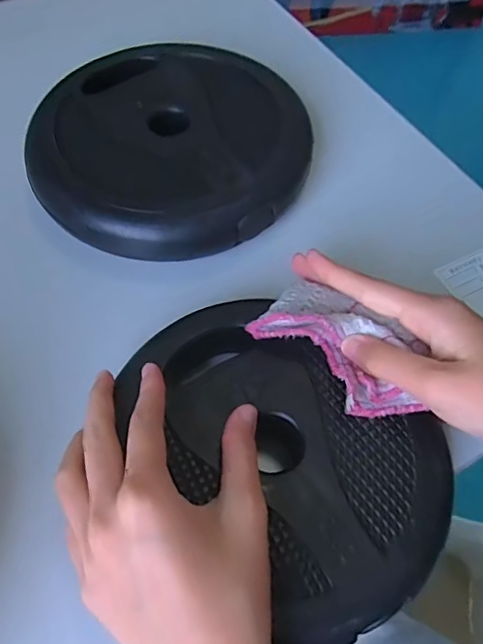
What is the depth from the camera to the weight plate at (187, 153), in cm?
38.6
